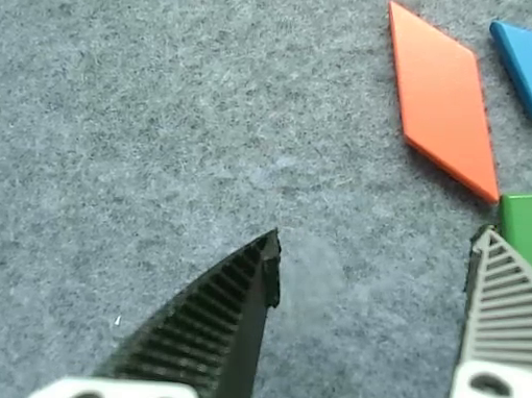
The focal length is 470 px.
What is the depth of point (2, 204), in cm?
18.1
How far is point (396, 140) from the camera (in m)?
0.16
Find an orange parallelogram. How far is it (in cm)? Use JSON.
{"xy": [443, 117], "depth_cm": 14.6}
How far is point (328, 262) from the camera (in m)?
0.15
